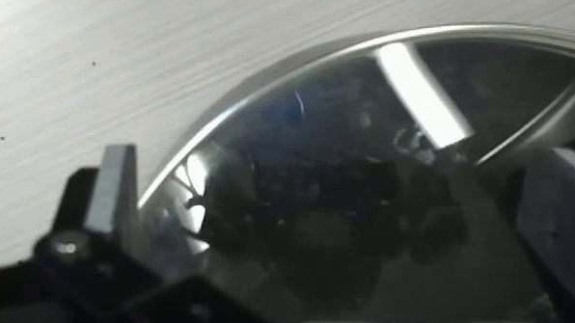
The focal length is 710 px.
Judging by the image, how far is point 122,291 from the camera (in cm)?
10.4

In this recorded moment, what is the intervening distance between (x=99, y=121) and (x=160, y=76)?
35mm

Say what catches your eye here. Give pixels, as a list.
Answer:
- lid (330, 119)

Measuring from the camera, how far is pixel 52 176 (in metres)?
0.322

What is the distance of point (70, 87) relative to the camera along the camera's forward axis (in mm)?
316

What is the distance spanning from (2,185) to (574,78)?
241mm

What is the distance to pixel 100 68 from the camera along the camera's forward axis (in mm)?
316

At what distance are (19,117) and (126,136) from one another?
0.167 ft

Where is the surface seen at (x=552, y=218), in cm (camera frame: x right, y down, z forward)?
(5.4, 1.1, 15.8)

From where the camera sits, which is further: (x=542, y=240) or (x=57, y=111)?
(x=57, y=111)

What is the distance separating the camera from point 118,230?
125mm

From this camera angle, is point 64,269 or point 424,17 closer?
point 64,269

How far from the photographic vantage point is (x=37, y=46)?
12.27 inches

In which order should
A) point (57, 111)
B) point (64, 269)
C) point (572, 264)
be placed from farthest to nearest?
point (57, 111) > point (572, 264) > point (64, 269)

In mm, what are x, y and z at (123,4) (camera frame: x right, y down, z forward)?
(-75, -72, 312)

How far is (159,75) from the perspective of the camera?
0.319 metres

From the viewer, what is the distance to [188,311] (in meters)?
0.094

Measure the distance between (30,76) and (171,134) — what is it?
7.1cm
